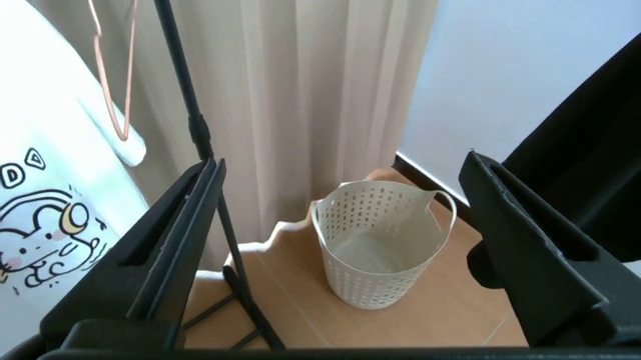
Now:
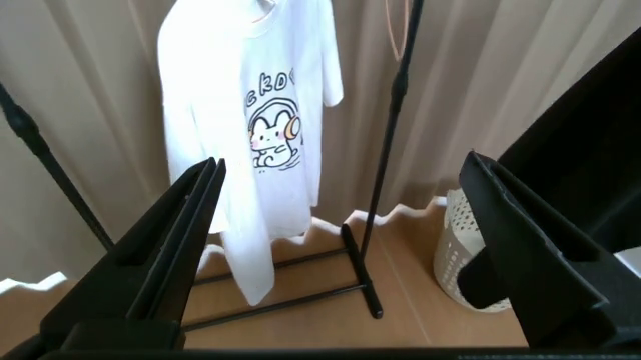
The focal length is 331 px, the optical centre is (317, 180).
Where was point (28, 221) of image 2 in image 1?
out of view
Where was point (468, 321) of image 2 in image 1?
[370, 322]
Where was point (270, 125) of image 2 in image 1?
[29, 232]
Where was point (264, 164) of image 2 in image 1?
[52, 274]
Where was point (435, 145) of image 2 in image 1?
[288, 159]
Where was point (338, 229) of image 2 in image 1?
[220, 274]
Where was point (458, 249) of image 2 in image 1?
[336, 263]
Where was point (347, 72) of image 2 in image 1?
[142, 120]
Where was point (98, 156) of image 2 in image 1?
out of view
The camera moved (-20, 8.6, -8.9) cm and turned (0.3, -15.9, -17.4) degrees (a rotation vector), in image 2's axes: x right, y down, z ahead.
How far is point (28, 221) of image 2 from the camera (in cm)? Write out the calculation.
In image 1: out of view, so can't triangulate
Estimated depth ≈ 99.1 cm
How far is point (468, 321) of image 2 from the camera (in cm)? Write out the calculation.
In image 1: (370, 322)
Lens distortion: small
With the camera's turn undone = (370, 322) rotated by (-0.3, 15.9, 17.4) degrees = (419, 358)
Parallax in x = 419 − 468 = -49 px
Pixels from centre = 419 − 317 = 102 px
Depth = (focal length × move right − pixels from centre × move ahead) ÷ parallax = (331 × (-20) − 102 × (-8.9)) ÷ (-49) = (-6620 − (-907.8)) ÷ (-49) = -5712.2 ÷ (-49) = 116.6 cm
